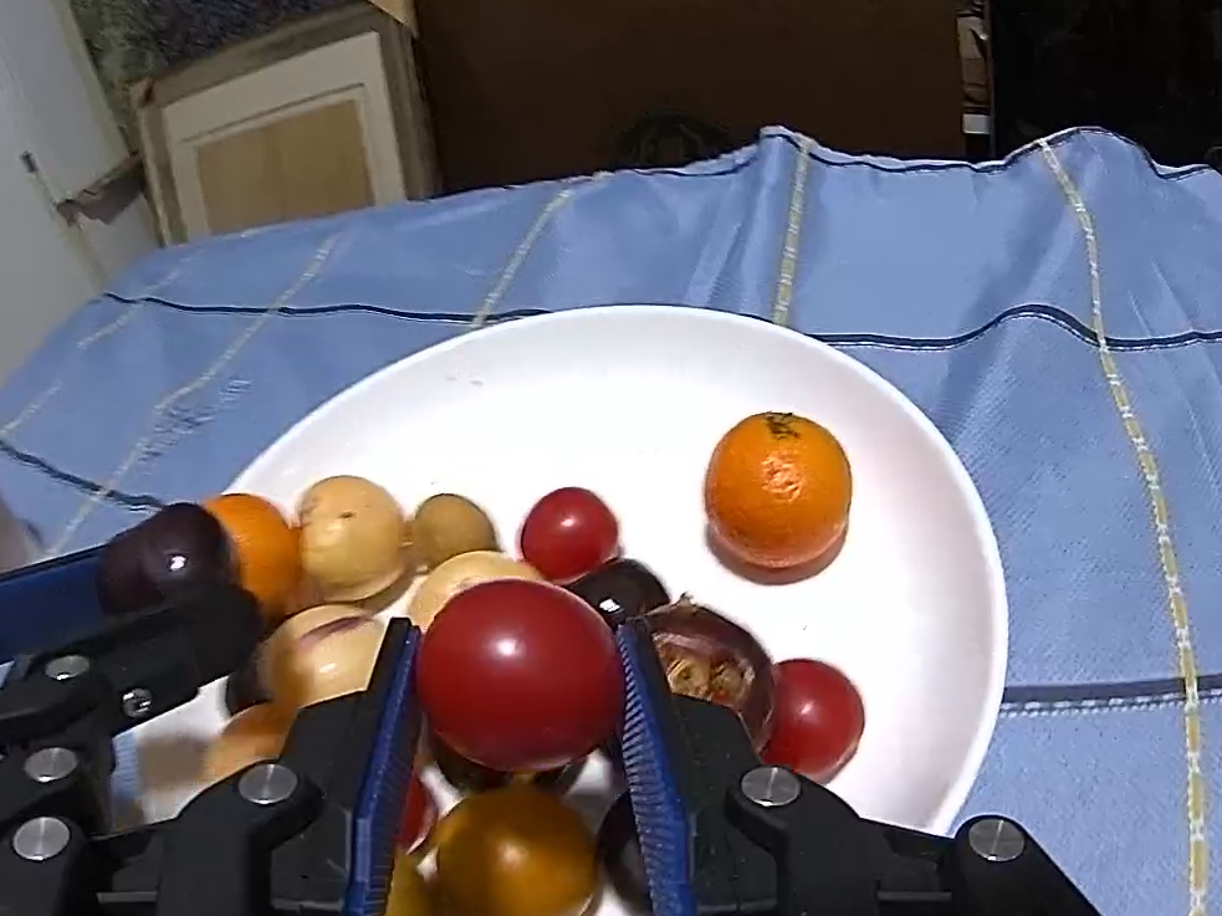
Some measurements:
If I tell you to grab whichever is farther right in the image, which do you take, the red cherry tomato at pixel <516, 664> or the dark fruit at pixel <172, 552>? the red cherry tomato
Between the red cherry tomato at pixel <516, 664> and the small red tomato-like fruit at pixel <821, 715>, which has the smaller pixel column number, counting from the image's left edge: the small red tomato-like fruit at pixel <821, 715> or the red cherry tomato at pixel <516, 664>? the red cherry tomato
